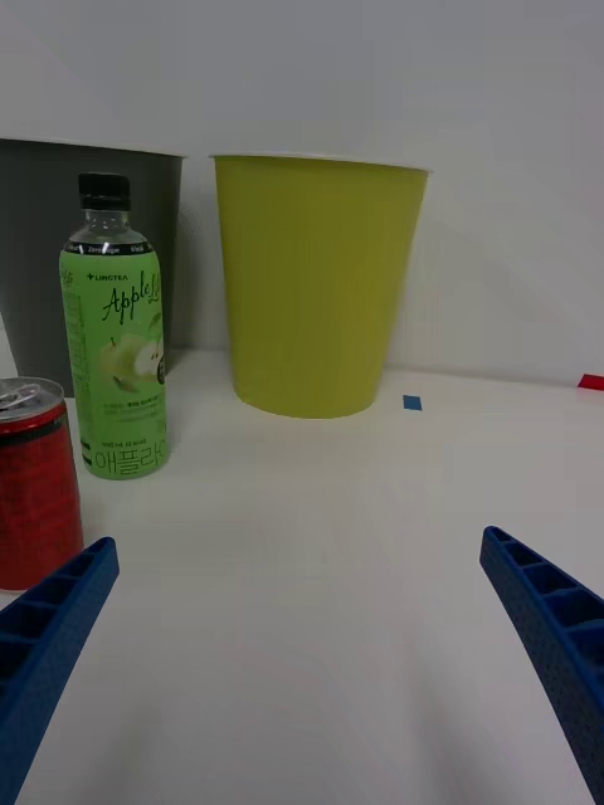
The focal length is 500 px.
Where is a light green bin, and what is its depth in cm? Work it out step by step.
Position in the image: (313, 274)
Endpoints: (298, 415), (321, 158)
Size in the image = √((321 - 298)² + (415 - 158)²) = 258 px
Real size ≈ 22.7 cm
Distance from the camera = focal length · real size / size in the image = 500 · 22.7 / 258 = 44.0 cm
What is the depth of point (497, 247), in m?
0.56
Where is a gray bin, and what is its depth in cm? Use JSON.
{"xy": [40, 196], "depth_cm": 39.6}
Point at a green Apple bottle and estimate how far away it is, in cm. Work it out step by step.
Position in the image: (112, 289)
Endpoints: (105, 174), (121, 478)
Size in the image = √((121 - 105)² + (478 - 174)²) = 304 px
Real size ≈ 20.4 cm
Distance from the camera = focal length · real size / size in the image = 500 · 20.4 / 304 = 33.6 cm
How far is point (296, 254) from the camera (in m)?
0.41
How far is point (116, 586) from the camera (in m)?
0.27
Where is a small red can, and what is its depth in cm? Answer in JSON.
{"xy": [40, 521], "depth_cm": 24.6}
